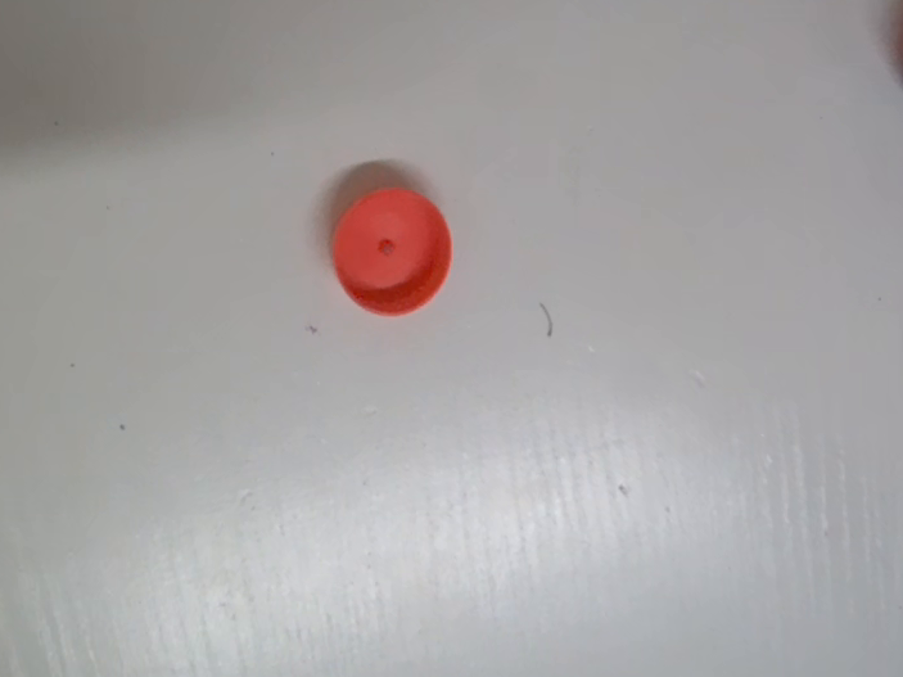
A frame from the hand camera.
Grasp planning: width of the red cap located at <392, 233>?
A. 2.7 cm B. 5.0 cm C. 9.2 cm

A

i need the depth for the red cap located at <392, 233>
A. 54.4 cm B. 32.3 cm C. 11.3 cm D. 19.1 cm

D

